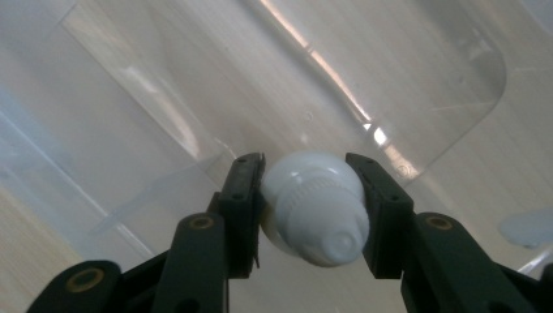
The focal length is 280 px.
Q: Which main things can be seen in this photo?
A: Black gripper fingers, a white rounded object, clear plastic, a pale wood-look surface
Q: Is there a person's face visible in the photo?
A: No, there is no face in view.
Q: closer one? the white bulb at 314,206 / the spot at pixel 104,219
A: The white bulb at 314,206
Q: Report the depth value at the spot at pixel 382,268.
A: About 77 millimeters
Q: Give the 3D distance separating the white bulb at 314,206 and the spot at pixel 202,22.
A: About 140 millimeters
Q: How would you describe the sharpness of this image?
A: Somewhat soft and grainy
